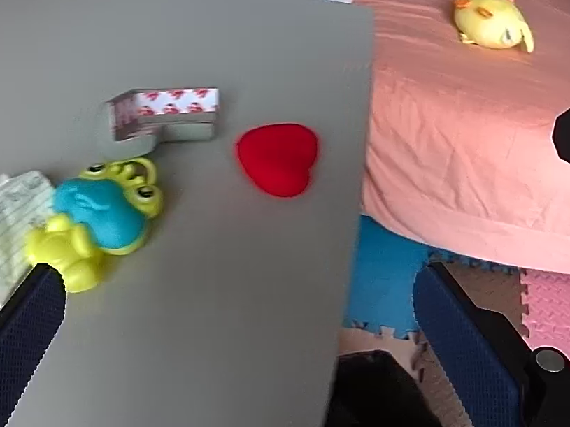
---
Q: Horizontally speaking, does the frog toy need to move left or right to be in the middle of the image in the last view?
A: right
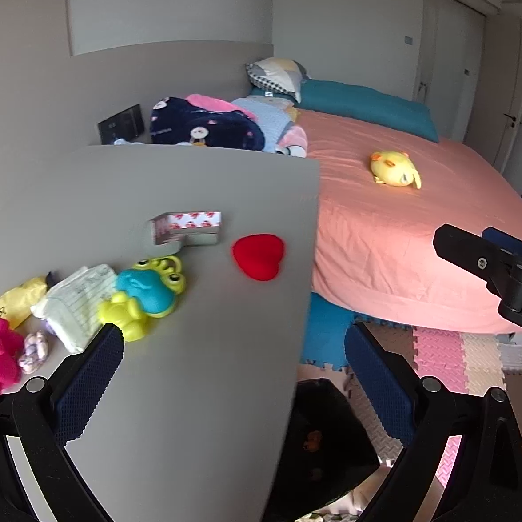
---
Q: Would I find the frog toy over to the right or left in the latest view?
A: left
